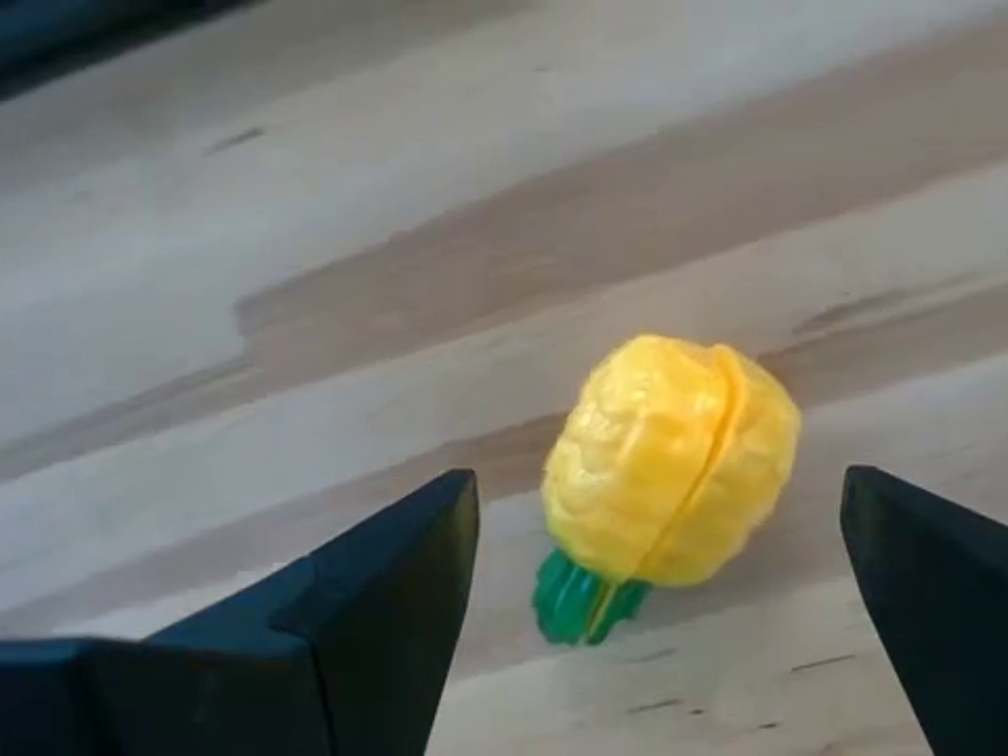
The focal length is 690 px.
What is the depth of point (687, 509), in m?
0.13
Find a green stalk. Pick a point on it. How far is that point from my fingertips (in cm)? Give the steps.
Where the fingertips would meet: pixel (667, 499), depth: about 10.9 cm
Green stalk: pixel (572, 599), depth: about 15.1 cm
Ahead = object depth - fingertip depth = 15.1 - 10.9 = 4.2 cm
Right of the fingertips: about -1.7 cm
Down from the fingertips: about 2.9 cm
Straight-line distance = sqrt(ahead^2 + right^2 + down^2) = sqrt(4.2^2 + (-1.7)^2 + 2.9^2) = 5.4 cm
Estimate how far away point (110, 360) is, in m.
0.18
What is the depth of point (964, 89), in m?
0.16
